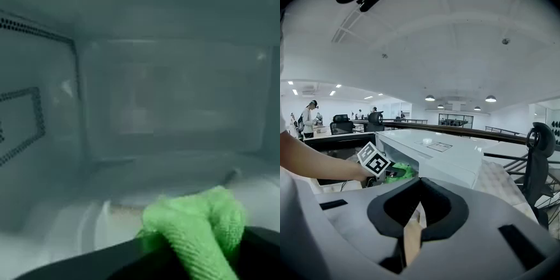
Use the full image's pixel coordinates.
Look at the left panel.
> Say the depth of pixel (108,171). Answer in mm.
281 millimetres
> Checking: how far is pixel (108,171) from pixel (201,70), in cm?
19.3 centimetres
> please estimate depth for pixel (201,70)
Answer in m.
0.257 metres
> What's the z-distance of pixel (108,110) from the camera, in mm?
289 millimetres
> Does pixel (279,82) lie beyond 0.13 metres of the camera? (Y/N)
Y
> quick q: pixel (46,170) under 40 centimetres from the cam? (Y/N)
Y
